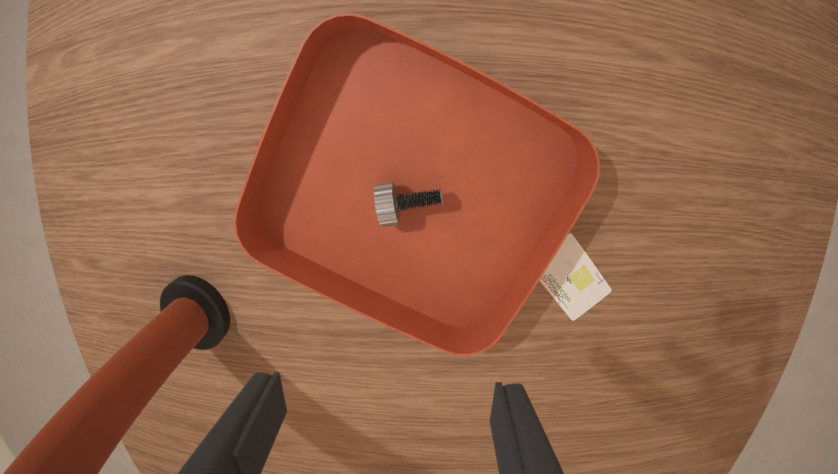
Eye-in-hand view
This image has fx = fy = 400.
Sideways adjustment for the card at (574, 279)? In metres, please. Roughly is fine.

right 0.16 m

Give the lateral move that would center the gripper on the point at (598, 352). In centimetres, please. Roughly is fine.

right 21 cm

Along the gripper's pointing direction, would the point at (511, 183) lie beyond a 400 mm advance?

no

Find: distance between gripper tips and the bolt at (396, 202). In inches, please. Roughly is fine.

10 in

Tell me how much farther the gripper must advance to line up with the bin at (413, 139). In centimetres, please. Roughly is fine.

27 cm

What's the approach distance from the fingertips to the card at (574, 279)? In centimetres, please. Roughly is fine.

27 cm

